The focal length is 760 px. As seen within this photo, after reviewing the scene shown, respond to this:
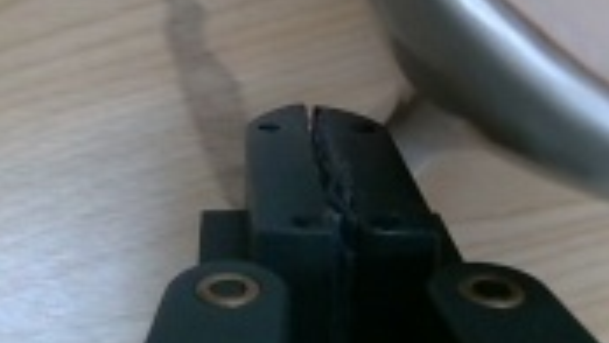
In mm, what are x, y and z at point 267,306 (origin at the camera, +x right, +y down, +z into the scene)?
(-4, 12, 71)

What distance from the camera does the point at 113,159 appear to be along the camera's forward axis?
0.111 m

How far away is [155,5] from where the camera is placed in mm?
124

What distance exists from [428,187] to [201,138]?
0.121 ft

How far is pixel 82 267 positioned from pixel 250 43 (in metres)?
0.047

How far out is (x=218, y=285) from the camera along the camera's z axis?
75 millimetres

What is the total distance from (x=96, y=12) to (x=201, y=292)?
0.064m

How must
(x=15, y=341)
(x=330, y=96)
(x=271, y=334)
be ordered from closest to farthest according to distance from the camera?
1. (x=271, y=334)
2. (x=15, y=341)
3. (x=330, y=96)

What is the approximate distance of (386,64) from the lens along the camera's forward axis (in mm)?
135

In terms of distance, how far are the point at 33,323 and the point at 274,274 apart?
42mm

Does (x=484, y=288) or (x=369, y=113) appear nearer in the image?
(x=484, y=288)

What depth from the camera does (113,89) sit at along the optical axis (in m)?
0.116

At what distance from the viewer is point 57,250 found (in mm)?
103

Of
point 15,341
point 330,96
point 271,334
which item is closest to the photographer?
point 271,334

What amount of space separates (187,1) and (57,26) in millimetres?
22

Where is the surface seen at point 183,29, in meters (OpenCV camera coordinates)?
(-0.020, -0.023, 0.124)

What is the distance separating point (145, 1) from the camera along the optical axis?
123 mm

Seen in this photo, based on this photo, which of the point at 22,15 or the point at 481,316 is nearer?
the point at 481,316

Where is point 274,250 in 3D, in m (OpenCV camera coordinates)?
(-0.003, 0.008, 0.079)

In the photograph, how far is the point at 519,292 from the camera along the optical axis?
7.5 centimetres

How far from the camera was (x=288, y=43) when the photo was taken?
13.0cm

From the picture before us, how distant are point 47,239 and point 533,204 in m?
0.081

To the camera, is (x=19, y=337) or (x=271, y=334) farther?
(x=19, y=337)
